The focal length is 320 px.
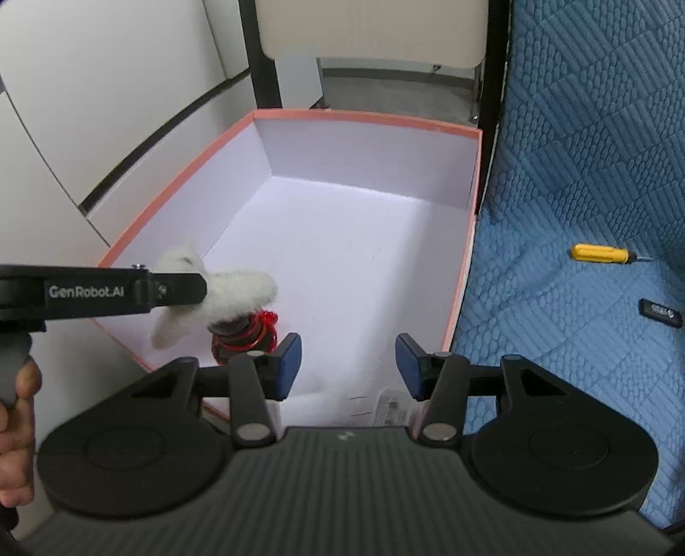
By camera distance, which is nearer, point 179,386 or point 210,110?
point 179,386

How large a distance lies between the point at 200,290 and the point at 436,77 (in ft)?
6.15

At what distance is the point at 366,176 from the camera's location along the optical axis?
42.3 cm

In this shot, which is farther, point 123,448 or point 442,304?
point 442,304

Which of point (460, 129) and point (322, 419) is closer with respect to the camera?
point (322, 419)

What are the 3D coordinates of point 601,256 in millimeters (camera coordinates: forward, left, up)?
(315, -327, 9)

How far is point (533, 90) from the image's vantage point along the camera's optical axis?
251 mm

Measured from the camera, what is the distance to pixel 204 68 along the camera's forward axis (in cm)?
45.1

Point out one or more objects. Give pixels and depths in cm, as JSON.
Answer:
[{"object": "blue quilted cover", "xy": [578, 171], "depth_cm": 29.7}, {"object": "open box", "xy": [368, 118], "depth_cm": 35.0}, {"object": "yellow-handled screwdriver", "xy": [602, 252], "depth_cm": 31.4}]

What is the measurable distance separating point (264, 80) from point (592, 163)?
460mm

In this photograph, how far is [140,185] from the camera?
1.394 ft

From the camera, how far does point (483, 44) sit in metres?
0.25

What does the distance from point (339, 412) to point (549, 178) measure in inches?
13.80

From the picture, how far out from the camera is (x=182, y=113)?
0.46 m

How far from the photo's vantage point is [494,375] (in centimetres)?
8.2

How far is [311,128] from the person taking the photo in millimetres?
392

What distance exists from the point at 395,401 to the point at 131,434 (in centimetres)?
24.5

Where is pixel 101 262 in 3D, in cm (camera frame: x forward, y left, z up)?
(25.2, 25.0, 0.1)
